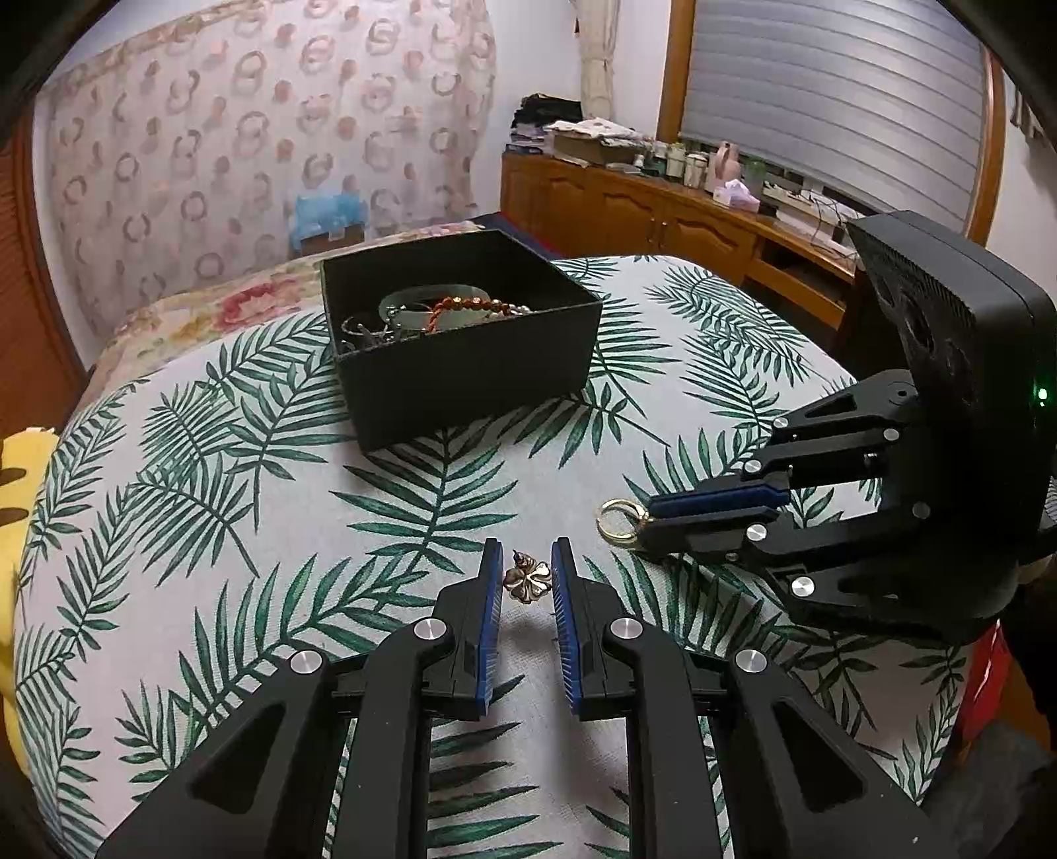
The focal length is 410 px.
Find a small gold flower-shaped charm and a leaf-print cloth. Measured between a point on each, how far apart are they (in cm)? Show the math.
Small gold flower-shaped charm: at (526, 579), depth: about 12.8 cm
Leaf-print cloth: at (215, 526), depth: about 14.7 cm
Gap across the image: about 14.7 cm
Depth gap = 14.7 - 12.8 = 1.9 cm
Distance = sqrt(gap across the image^2 + depth gap^2) = sqrt(14.7^2 + 1.9^2) = 14.8 cm
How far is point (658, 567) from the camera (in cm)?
15.6
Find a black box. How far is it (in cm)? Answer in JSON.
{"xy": [409, 389], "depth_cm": 17.0}
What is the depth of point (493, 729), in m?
0.11
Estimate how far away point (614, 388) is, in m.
0.23
